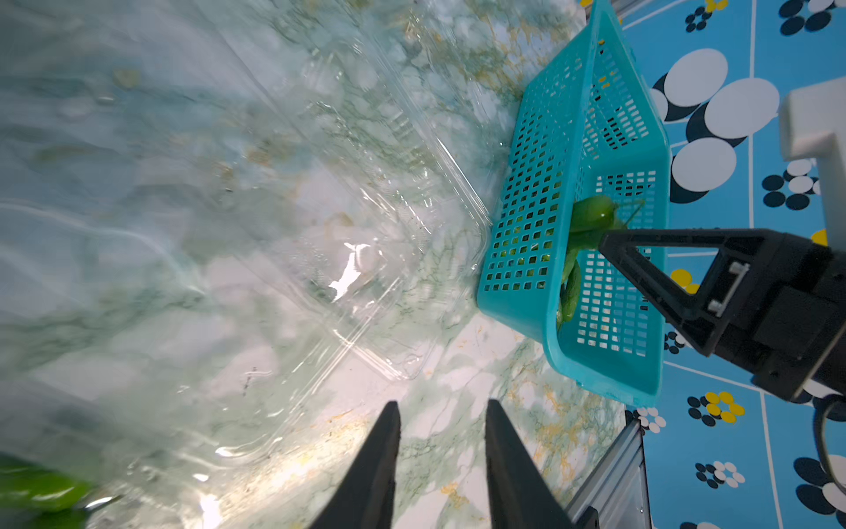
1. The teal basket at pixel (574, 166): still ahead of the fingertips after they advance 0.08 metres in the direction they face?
Yes.
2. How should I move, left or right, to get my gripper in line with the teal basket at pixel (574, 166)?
right
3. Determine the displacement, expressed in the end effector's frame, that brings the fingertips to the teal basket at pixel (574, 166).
Right: 0.108 metres, up: 0.037 metres, forward: 0.173 metres.
